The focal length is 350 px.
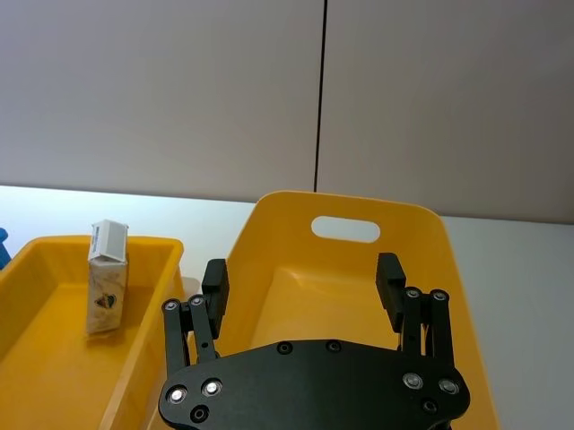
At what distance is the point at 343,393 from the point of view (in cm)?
10.3

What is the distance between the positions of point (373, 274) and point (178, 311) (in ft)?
1.108

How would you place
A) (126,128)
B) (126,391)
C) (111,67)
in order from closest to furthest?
(126,391) → (111,67) → (126,128)

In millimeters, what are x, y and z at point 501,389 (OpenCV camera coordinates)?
(206, 169, 337)

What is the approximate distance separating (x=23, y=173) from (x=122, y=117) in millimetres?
241

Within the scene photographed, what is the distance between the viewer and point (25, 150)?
1.897 ft

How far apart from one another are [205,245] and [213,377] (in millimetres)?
408

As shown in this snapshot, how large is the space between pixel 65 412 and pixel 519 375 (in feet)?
1.424

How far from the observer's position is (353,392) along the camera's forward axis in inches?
4.05

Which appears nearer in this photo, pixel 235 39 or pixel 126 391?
pixel 126 391

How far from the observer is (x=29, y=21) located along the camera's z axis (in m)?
0.450

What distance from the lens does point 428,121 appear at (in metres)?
0.475

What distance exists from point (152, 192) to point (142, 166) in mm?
52

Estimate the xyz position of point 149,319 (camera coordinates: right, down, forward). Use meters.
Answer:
(-0.125, 0.095, 0.316)

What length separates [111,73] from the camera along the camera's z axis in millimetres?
483

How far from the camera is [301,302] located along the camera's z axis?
425 mm

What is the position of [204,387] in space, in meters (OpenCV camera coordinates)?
(-0.026, 0.054, 0.109)

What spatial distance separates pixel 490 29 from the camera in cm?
39.0

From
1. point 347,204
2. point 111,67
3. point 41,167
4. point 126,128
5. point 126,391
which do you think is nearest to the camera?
point 126,391

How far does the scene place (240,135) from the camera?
526 mm

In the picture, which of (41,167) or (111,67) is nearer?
(111,67)

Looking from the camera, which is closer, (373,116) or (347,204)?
(347,204)

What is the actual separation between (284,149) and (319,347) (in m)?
0.439
